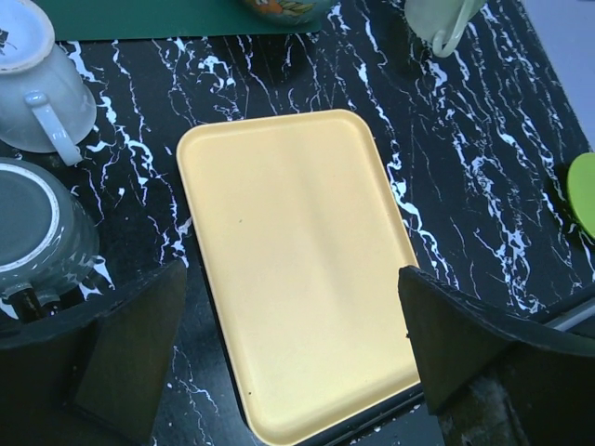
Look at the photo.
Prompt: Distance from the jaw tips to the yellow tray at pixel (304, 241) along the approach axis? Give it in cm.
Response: 14.8 centimetres

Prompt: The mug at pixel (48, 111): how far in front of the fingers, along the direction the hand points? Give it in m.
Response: 0.154 metres

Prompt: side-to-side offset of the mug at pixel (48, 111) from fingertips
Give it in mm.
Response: 184 millimetres left

